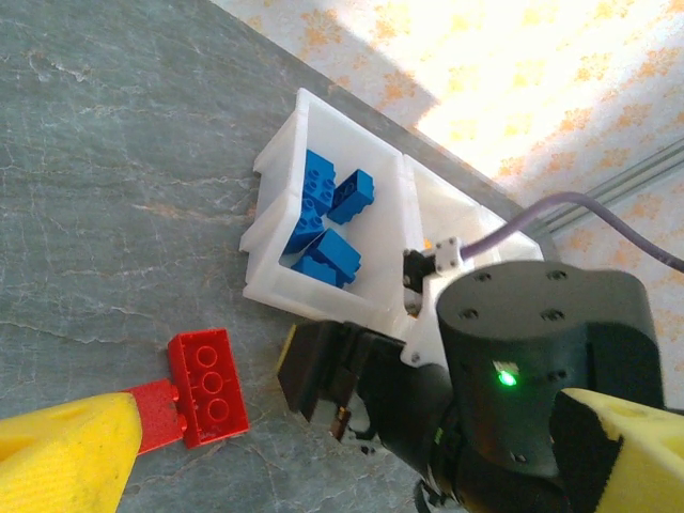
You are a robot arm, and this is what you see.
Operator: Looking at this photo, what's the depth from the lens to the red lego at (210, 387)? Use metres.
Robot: 0.250 m
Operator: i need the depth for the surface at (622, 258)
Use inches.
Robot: 30.4 in
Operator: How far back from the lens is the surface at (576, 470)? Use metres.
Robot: 0.082 m
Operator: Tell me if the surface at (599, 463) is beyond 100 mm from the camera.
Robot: no
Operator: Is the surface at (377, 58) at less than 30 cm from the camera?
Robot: no
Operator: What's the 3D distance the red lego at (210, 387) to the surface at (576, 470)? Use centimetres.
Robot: 21.1 cm
